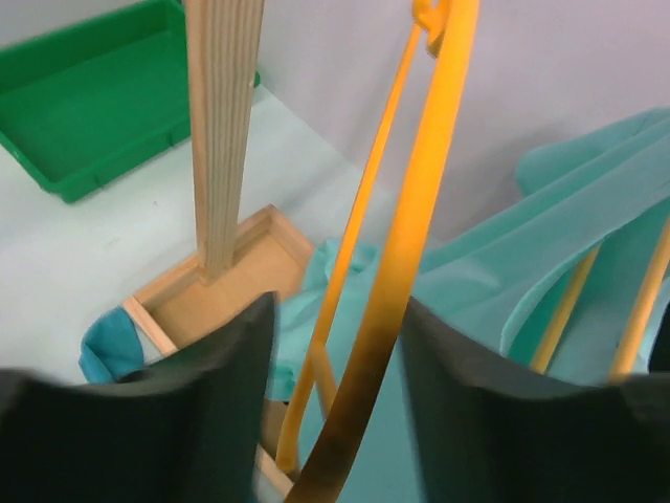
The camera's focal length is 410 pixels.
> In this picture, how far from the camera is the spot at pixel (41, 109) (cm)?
61.8 centimeters or so.
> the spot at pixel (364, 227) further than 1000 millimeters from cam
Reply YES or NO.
NO
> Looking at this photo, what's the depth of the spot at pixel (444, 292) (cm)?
Roughly 40.0 centimeters.
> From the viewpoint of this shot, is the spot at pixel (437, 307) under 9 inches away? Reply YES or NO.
NO
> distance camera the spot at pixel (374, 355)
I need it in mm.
It's 105 millimeters away.
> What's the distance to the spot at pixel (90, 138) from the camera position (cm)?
Approximately 61.8 centimeters.
